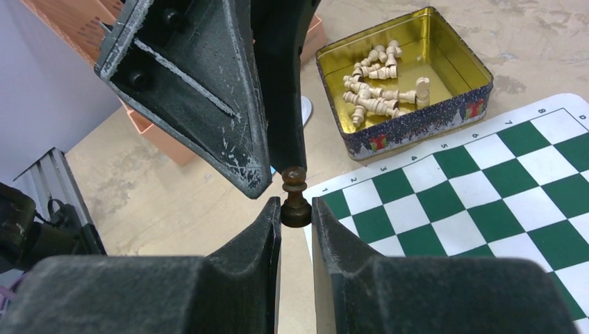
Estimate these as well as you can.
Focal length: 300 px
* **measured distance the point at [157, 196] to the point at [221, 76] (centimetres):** 39
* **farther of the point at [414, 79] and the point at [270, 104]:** point at [414, 79]
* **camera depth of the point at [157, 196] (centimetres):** 46
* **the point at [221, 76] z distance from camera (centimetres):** 12
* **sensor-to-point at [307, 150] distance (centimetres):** 41
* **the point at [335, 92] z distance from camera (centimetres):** 44
